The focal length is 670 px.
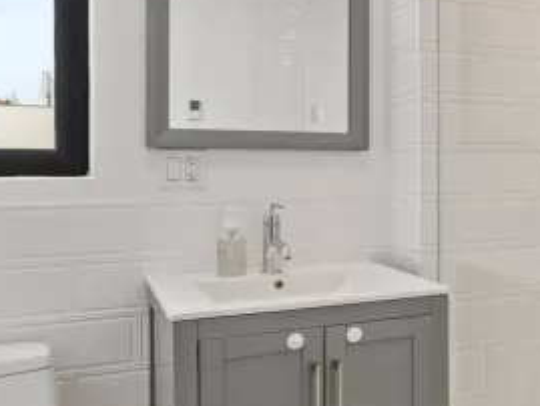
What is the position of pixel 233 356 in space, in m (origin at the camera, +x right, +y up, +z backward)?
(-0.06, -0.31, -1.40)

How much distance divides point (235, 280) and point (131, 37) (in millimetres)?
662

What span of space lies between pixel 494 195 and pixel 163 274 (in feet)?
2.84

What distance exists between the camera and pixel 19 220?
1.69 meters

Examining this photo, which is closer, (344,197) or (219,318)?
(219,318)

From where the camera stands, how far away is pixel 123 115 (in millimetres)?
1744

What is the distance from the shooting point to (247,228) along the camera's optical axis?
1.83m

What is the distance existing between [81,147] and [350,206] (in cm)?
73

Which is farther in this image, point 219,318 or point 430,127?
point 430,127

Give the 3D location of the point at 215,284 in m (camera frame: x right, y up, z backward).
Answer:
(-0.12, -0.20, -1.72)

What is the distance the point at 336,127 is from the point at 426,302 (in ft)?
1.96

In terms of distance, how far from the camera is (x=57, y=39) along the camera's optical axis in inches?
71.0

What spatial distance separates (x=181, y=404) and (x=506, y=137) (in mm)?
966

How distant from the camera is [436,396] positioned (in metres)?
1.52

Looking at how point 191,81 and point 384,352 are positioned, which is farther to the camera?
point 191,81

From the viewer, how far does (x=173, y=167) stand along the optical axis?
5.83 ft

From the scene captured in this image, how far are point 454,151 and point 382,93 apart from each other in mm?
296

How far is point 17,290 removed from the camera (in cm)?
170

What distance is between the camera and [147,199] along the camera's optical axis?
1.76 metres

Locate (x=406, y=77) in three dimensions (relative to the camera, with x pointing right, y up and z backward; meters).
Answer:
(0.39, 0.35, -1.84)

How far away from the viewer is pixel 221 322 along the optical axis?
139 centimetres
